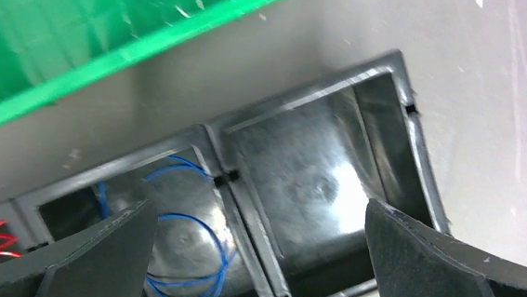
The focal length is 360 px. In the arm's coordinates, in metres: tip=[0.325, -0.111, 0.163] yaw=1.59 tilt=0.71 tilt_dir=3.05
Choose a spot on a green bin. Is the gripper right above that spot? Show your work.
Green bin: at (53, 15)
Where the gripper would land: (249, 176)
Error right in the picture ≈ -0.138 m
Error up in the picture ≈ 0.107 m
Picture right, in the arm's axes = (cos(yaw), sin(yaw)) = (cos(1.59), sin(1.59)) = (-0.019, 1.000)
Picture up, in the arm's axes = (-sin(yaw), cos(yaw)) = (-1.000, -0.019)
Move = error right × picture right + error up × picture up = -0.138 × (-0.019, 1.000) + 0.107 × (-1.000, -0.019) = (-0.104, -0.140) m
New position = tip + move = (0.325, -0.111) + (-0.104, -0.140) = (0.221, -0.251) m
Length of the move = √((-0.104)² + (-0.140)²) = 0.174 m
Lined up (within 0.02 m)? 0.174 ≥ 0.02, so no
